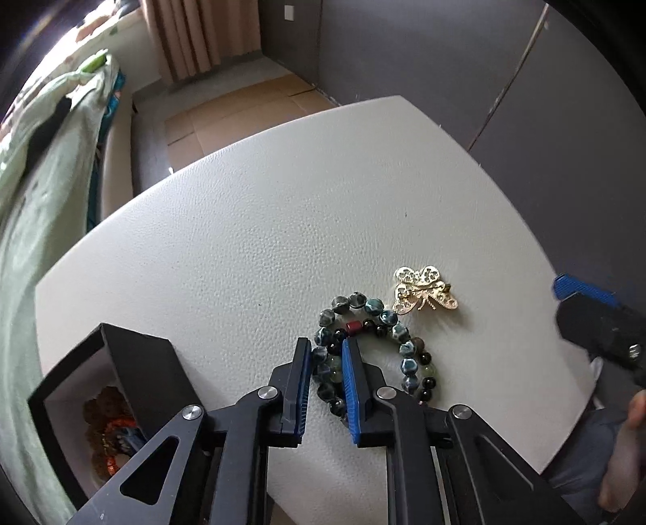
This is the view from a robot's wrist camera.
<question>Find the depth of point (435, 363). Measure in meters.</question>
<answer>0.125 m</answer>
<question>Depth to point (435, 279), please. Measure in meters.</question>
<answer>0.137 m</answer>
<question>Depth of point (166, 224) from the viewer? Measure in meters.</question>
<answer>0.143 m</answer>
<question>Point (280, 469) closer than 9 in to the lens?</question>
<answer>yes</answer>
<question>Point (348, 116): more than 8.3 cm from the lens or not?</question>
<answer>yes</answer>
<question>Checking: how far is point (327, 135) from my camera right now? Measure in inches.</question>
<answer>6.8 in</answer>
